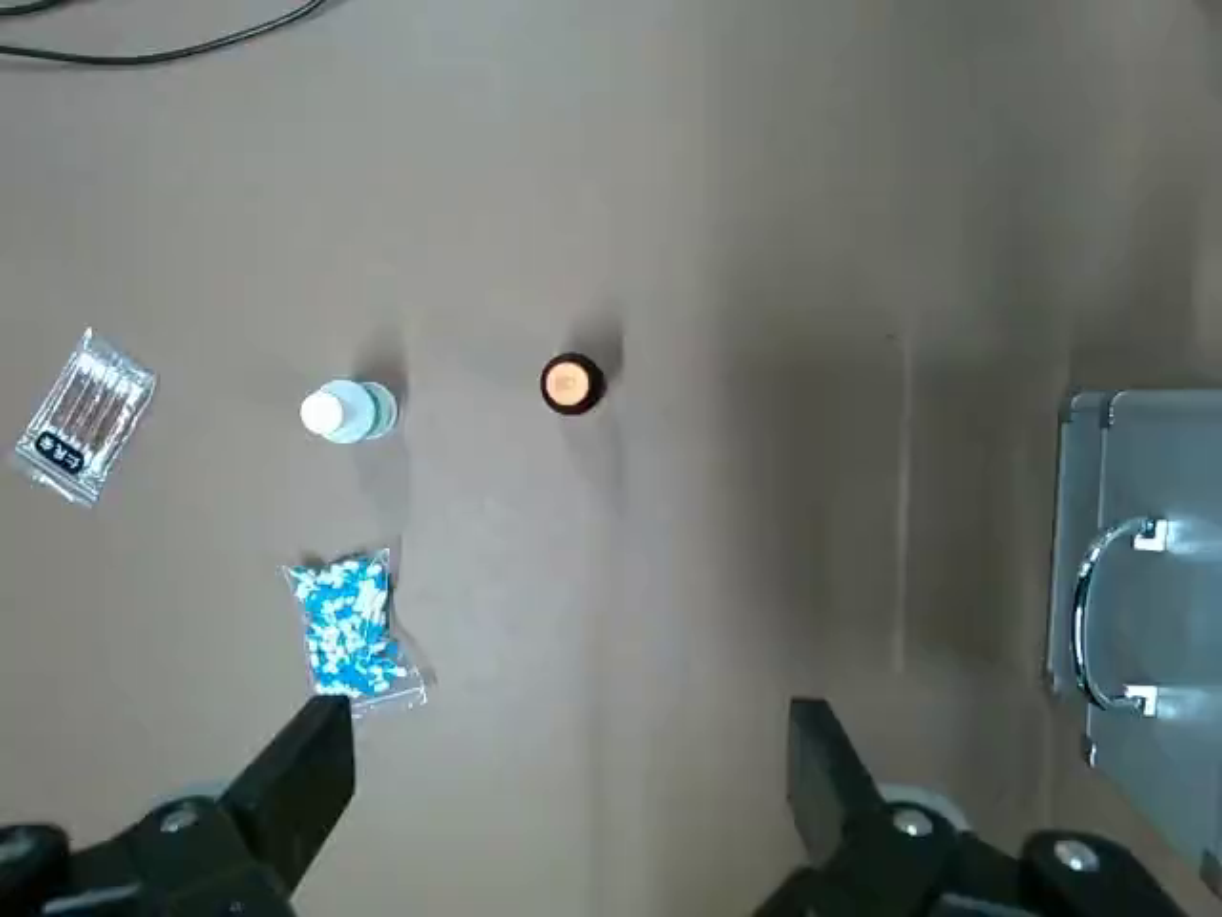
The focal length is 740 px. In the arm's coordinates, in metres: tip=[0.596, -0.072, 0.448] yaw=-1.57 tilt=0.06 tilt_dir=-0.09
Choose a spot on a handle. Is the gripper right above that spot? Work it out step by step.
Handle: pixel (1142, 530)
Spot straight below the gripper: (611, 491)
Error right in the picture: about 0.309 m
Error up in the picture: about -0.004 m
Picture right, in the arm's axes = (cos(yaw), sin(yaw)) = (cos(-1.57), sin(-1.57)) = (0.001, -1.000)
Picture up, in the arm's axes = (-sin(yaw), cos(yaw)) = (1.000, 0.001)
Move = error right * picture right + error up * picture up = 0.309 * (0.001, -1.000) + (-0.004) * (1.000, 0.001) = (-0.004, -0.309) m
Goal = tip + move = (0.596, -0.072) + (-0.004, -0.309) = (0.592, -0.381) m
Distance to move = sqrt((-0.004)^2 + (-0.309)^2) = 0.309 m
Lined up (within 0.02 m)? 0.309 >= 0.02, so no
